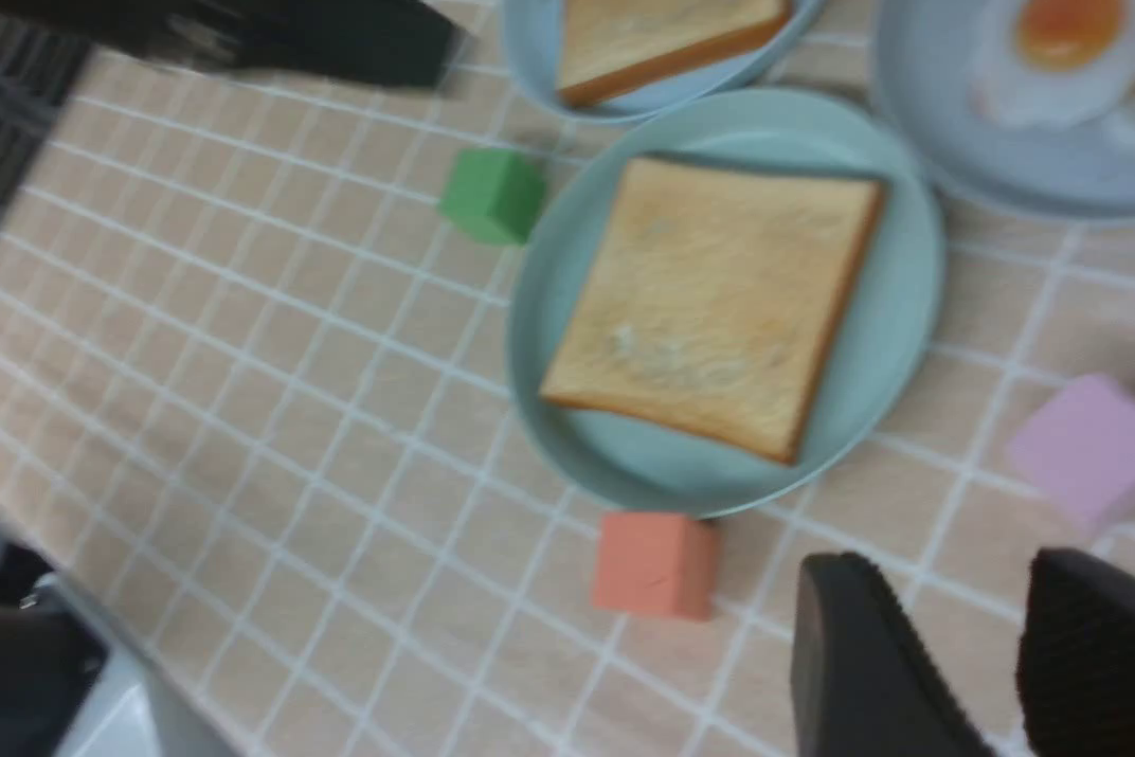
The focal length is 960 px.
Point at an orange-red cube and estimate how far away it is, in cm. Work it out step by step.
Pixel: (654, 562)
Edge pixels: (597, 557), (717, 573)
Span in the image = √((717 - 597)² + (573 - 557)²) = 121 px
Actual span ≈ 4.7 cm
Depth = focal length · actual span / span in the image = 960 · 4.7 / 121 = 37.3 cm
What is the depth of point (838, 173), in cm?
40.3
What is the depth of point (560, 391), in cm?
42.4
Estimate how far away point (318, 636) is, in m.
0.475
